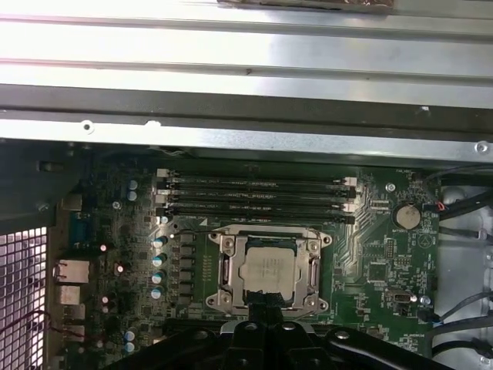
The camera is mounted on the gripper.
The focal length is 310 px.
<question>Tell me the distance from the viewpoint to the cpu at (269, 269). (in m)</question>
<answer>About 0.251m from the camera.</answer>
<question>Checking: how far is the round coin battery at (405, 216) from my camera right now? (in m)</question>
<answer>It's about 0.254m away.</answer>
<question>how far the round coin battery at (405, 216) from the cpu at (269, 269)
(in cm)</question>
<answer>Around 12.3cm.</answer>
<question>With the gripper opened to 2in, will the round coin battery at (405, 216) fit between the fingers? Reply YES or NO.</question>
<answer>YES</answer>
